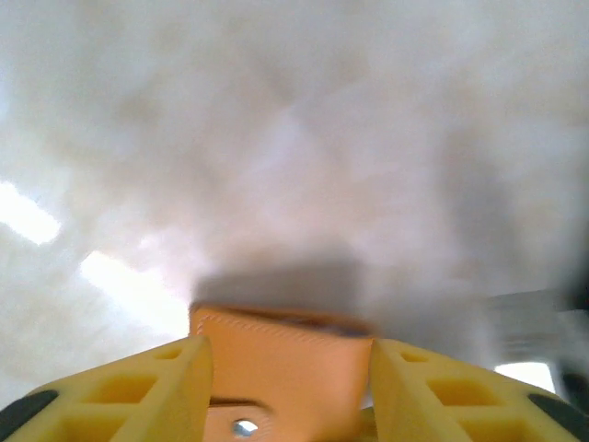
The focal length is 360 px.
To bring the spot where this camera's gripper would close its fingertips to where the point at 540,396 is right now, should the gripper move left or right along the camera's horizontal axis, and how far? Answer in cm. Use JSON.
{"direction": "right", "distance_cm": 4.4}

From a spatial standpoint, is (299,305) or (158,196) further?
(299,305)

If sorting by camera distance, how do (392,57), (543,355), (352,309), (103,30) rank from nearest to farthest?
(103,30) < (392,57) < (352,309) < (543,355)

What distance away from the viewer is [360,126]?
0.490 ft

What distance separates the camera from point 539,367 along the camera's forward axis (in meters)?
0.243

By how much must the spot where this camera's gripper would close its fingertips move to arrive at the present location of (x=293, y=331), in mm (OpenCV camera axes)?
(1, 9, 51)

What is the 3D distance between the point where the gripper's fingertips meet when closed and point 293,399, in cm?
7.1

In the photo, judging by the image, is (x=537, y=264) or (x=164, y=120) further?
(x=537, y=264)

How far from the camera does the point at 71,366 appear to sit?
0.146 meters

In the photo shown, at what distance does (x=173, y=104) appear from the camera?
0.126 metres

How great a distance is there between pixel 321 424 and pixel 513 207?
0.479 ft

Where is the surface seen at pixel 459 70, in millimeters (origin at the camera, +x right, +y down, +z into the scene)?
(74, -66, 154)

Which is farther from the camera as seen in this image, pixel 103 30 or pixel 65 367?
pixel 65 367

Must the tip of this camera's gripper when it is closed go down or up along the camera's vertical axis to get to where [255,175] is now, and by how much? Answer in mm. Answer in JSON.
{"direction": "up", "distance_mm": 53}

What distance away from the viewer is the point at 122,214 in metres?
0.132

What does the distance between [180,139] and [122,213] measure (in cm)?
3.4

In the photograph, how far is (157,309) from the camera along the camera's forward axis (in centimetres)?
14.9

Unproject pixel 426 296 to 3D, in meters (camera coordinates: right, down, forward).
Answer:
(0.074, 0.038, 0.192)

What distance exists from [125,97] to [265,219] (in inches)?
2.66

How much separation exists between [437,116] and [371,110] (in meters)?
0.033

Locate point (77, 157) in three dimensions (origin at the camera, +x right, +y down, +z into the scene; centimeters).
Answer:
(-7.2, -2.3, 12.2)

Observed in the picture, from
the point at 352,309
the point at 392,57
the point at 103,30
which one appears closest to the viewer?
the point at 103,30

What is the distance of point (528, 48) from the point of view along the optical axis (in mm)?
161

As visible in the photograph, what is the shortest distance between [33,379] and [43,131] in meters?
0.099

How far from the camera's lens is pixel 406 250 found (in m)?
0.178

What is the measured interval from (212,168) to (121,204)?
0.036 metres

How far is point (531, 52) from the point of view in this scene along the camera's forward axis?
0.531ft
